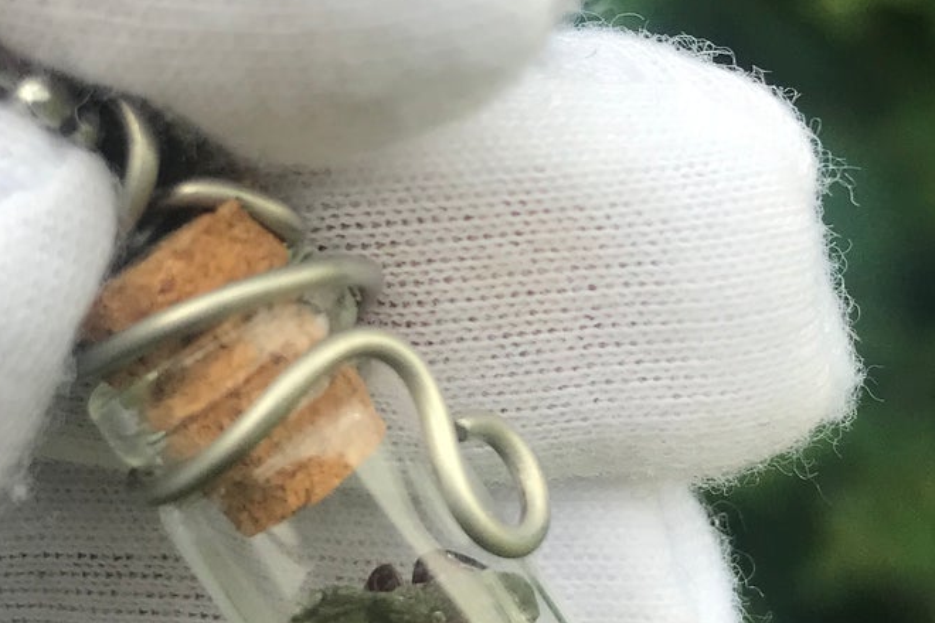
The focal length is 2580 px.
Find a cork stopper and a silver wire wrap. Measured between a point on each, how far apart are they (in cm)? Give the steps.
Cork stopper: at (238, 370), depth ≈ 10.3 cm
Silver wire wrap: at (315, 367), depth ≈ 10.0 cm
Difference in the image plane ≈ 0.3 cm
Depth difference = 10.3 - 10.0 = 0.3 cm
Distance = sqrt(difference in the image plane^2 + depth difference^2) = sqrt(0.3^2 + 0.3^2) = 0.4 cm
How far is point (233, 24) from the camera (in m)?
0.099
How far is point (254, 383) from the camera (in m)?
0.103
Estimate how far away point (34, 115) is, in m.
0.103
